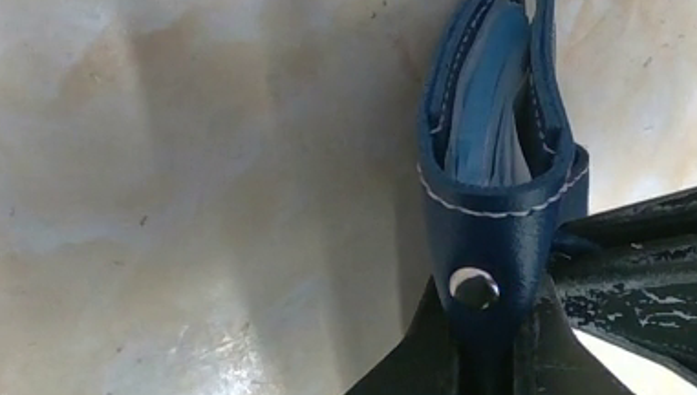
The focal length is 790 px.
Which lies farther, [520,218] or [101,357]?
[101,357]

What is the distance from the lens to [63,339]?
0.418 feet

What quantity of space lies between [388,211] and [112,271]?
0.053 metres

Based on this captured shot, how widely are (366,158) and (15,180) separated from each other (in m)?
0.058

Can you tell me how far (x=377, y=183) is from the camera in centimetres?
15.2

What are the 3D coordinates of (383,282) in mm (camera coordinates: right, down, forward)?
(8, 17, 163)

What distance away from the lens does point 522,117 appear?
12.4 cm

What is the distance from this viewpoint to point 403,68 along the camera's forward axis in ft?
0.477

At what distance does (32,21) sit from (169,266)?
4.3 centimetres

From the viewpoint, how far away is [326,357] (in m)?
0.162

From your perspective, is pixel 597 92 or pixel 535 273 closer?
pixel 535 273

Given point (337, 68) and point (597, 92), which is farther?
point (597, 92)

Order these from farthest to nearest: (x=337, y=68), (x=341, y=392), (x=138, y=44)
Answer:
(x=337, y=68)
(x=138, y=44)
(x=341, y=392)

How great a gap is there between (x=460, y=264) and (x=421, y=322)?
1.8cm

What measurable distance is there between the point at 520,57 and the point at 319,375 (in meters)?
0.075

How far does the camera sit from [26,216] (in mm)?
117

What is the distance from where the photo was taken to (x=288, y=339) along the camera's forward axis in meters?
0.154

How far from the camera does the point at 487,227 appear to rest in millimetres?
97

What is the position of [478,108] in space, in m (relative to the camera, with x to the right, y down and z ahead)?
(0.019, -0.013, 0.114)

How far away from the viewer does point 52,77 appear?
0.112 metres

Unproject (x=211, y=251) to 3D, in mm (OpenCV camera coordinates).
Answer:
(-22, 9, 137)

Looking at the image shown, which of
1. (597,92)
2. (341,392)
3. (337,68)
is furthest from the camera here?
(597,92)

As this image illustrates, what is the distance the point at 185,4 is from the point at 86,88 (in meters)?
0.018
